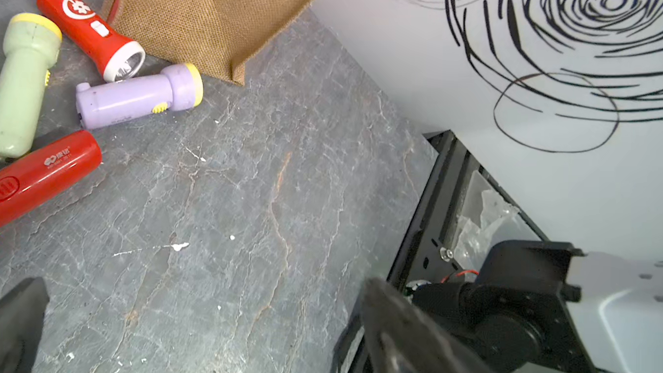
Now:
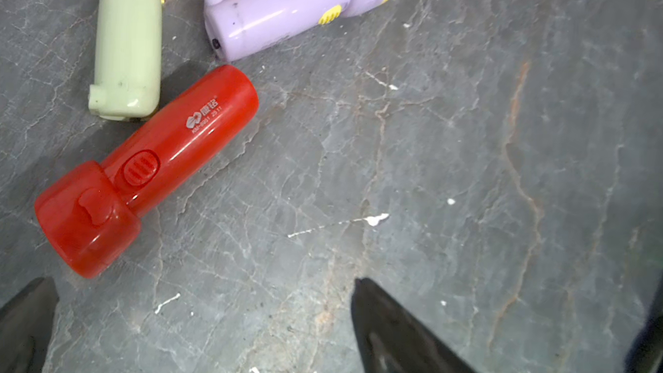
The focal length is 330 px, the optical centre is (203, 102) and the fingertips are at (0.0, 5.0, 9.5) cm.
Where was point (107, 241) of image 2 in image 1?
out of view
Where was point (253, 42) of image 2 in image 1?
[104, 118]
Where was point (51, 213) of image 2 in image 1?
out of view
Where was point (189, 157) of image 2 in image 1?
[43, 186]
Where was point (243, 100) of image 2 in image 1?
[90, 153]
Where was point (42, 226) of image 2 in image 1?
out of view
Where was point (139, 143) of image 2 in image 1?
[7, 172]
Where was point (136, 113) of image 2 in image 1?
[10, 154]
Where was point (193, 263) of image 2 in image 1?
[36, 271]
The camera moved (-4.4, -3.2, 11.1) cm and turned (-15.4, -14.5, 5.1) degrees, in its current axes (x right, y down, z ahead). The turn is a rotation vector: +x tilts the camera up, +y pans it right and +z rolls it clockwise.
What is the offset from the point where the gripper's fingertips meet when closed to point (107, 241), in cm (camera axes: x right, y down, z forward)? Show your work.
In image 1: out of view, so can't triangulate
Depth by eye ≈ 14.7 cm
Right of the camera ≈ -4.3 cm
Down from the camera ≈ 5.8 cm
From the fingertips = (right, down, depth) − fingertips = (-4.3, 5.8, 14.7) − (0.0, 5.0, 9.5) = (-4.3, 0.8, 5.2) cm
Would the fingertips close on that exact spot? no
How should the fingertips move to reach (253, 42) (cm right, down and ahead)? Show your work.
In image 1: (104, 118)
Lens distortion: small
With the camera's turn undone = (104, 118) rotated by (15.4, 14.5, -5.1) degrees = (187, 34)
Parallax in x = 187 − 253 = -66 px
Pixels from centre = 187 − 203 = -16 px
Depth = (focal length × move right − pixels from centre × move ahead) / parallax = (330 × (-4.4) − (-16) × 11.1) / (-66) = (-1452 − (-177.6)) / (-66) = -1274.4 / (-66) = 19.3 cm
Right of the camera ≈ 2.9 cm
Down from the camera ≈ -3.3 cm
From the fingertips = (right, down, depth) − fingertips = (2.9, -3.3, 19.3) − (0.0, 5.0, 9.5) = (2.9, -8.3, 9.8) cm
Would the fingertips close on that exact spot? no
